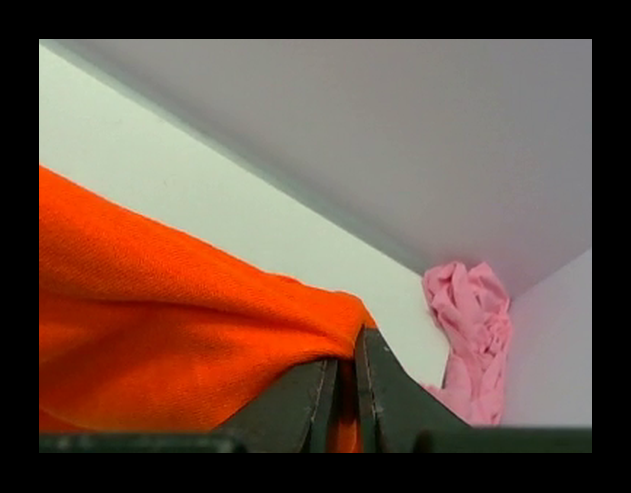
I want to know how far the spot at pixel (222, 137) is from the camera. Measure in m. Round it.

0.79

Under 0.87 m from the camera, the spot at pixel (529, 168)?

Yes.

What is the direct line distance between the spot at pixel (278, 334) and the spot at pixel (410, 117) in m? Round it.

0.59

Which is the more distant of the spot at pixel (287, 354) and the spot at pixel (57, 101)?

spot at pixel (57, 101)

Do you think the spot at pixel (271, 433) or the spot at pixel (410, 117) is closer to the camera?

spot at pixel (271, 433)

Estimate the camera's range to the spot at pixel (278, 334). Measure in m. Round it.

0.12

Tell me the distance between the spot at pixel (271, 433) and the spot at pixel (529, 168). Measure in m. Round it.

0.66

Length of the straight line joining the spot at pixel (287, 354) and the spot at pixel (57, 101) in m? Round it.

0.71

